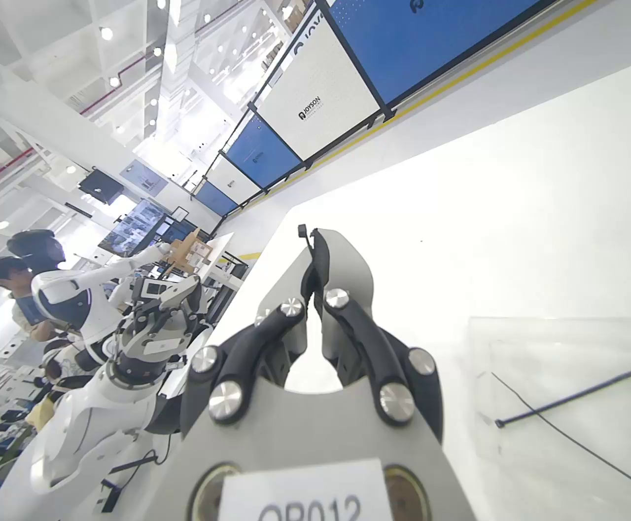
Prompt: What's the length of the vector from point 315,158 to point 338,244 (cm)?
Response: 323 cm.

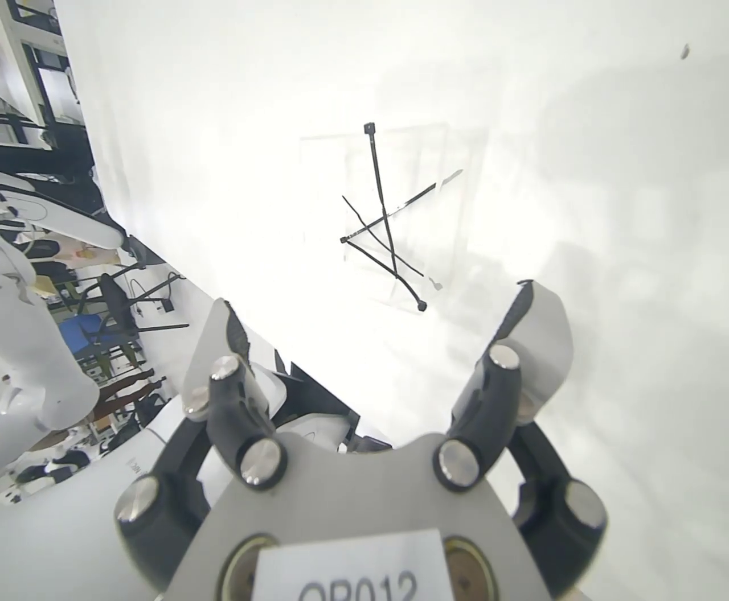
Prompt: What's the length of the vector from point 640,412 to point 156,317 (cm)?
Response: 383 cm.

